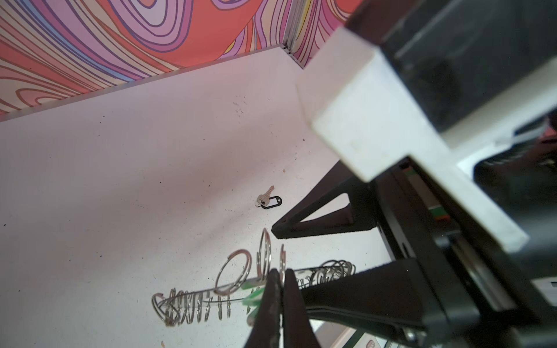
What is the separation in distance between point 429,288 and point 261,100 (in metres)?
0.565

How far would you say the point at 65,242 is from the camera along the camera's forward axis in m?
0.314

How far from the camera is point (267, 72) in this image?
2.104 ft

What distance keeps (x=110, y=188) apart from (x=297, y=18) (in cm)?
74.8

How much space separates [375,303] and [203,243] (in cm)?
34.6

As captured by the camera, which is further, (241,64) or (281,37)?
(281,37)

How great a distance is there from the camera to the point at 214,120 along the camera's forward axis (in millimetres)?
499

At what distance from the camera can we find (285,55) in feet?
2.325

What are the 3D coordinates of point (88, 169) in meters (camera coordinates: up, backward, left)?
(0.003, -0.372, 0.368)

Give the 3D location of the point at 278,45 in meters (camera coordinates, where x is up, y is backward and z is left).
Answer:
(0.457, -0.758, 0.009)

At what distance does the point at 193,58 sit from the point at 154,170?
0.360 meters

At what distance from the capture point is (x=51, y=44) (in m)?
0.376

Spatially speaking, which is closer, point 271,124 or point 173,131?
point 173,131

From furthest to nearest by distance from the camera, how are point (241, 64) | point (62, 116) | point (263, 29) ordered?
1. point (263, 29)
2. point (241, 64)
3. point (62, 116)

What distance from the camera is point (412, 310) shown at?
69 millimetres

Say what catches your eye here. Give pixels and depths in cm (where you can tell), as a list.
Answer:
- green tag [253, 296]
- black-tagged key [265, 199]: 43.0 cm

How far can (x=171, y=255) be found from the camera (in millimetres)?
342

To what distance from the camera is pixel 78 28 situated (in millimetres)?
386
